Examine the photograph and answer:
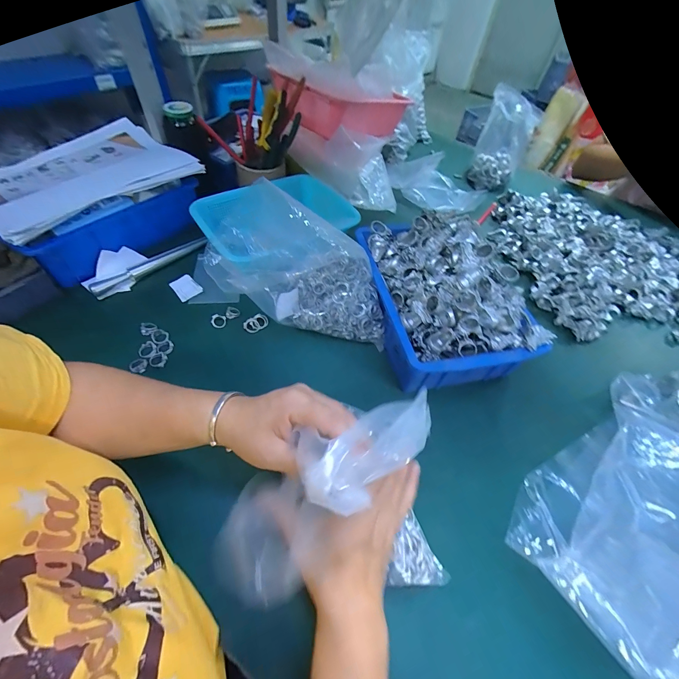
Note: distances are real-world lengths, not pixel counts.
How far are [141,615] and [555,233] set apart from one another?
2.727 feet

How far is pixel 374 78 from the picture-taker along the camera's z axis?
0.692 metres

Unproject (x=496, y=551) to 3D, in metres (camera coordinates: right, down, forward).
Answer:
(0.171, 0.231, 0.343)

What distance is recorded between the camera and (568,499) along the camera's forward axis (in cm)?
38.5

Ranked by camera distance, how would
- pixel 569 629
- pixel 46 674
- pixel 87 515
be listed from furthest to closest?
pixel 569 629 → pixel 87 515 → pixel 46 674

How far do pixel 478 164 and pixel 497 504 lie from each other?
786 millimetres

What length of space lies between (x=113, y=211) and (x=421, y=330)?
22.01 inches

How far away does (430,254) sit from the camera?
447 millimetres

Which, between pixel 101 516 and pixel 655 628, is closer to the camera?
pixel 101 516

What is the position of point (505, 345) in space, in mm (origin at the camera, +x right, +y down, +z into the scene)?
(214, 7, 407)

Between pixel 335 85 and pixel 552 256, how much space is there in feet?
1.748

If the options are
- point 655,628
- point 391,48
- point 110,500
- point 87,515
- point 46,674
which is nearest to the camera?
point 46,674

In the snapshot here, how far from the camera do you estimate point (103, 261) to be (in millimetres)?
546

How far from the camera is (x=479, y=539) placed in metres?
0.351

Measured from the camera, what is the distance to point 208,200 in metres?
0.595

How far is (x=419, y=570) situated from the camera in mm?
311

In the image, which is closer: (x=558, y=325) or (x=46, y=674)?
(x=46, y=674)

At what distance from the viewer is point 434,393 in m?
0.458

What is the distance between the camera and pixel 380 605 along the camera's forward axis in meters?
0.243

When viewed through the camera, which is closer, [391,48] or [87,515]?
[87,515]

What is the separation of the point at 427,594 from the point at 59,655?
29.1 cm

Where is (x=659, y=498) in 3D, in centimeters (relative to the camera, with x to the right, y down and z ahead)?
(35.6, 17.7, 35.1)

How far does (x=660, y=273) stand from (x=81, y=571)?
3.101 ft
